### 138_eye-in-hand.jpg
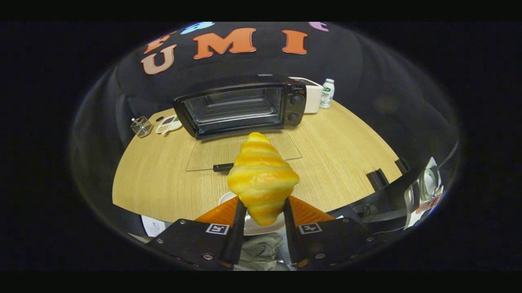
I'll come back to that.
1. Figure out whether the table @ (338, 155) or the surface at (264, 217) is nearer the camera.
surface at (264, 217)
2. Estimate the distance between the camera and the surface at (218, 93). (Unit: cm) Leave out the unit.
29.6
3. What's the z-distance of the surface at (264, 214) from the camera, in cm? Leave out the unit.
11.7
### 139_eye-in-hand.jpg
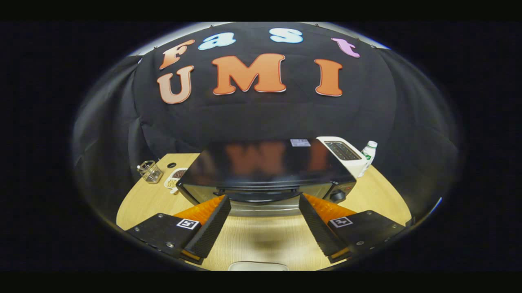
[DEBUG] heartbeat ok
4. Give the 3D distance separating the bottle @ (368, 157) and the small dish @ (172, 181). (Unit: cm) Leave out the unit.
83.4
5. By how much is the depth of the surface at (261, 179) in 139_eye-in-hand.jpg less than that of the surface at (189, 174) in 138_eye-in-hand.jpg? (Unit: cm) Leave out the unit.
8.1
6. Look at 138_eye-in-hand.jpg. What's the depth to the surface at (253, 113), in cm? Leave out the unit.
39.4
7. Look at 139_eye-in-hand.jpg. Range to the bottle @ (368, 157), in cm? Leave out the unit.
38.9
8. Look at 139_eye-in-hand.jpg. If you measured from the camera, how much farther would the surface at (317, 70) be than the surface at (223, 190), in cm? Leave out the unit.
31.9
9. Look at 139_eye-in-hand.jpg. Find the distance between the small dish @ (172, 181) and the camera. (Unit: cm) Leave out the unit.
49.8
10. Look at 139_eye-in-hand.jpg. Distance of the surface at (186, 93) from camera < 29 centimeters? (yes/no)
no
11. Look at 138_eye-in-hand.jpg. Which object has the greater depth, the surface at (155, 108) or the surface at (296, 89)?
surface at (155, 108)
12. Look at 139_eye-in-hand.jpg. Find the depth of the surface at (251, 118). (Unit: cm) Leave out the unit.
74.5
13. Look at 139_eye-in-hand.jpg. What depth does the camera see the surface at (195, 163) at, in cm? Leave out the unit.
30.1
